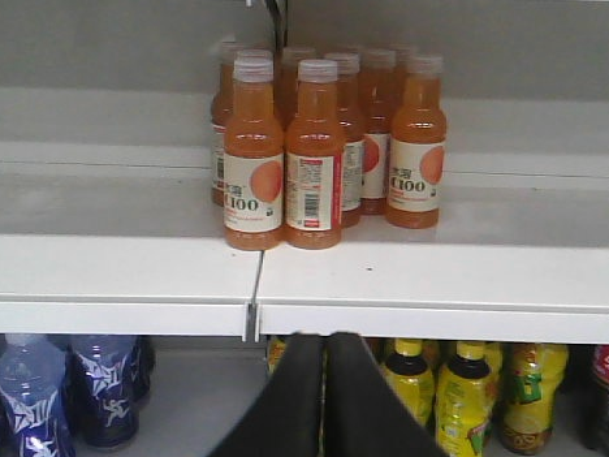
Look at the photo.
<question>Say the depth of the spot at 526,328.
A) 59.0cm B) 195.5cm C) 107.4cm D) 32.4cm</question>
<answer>A) 59.0cm</answer>
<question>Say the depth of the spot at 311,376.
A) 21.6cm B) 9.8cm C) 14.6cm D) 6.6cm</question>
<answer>B) 9.8cm</answer>
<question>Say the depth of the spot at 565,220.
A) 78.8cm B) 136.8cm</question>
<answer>A) 78.8cm</answer>
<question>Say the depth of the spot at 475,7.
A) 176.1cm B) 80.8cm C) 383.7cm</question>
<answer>B) 80.8cm</answer>
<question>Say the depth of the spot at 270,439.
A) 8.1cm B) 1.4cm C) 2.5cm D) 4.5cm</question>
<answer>A) 8.1cm</answer>
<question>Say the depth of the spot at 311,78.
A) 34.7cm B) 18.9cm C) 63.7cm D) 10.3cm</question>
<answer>C) 63.7cm</answer>
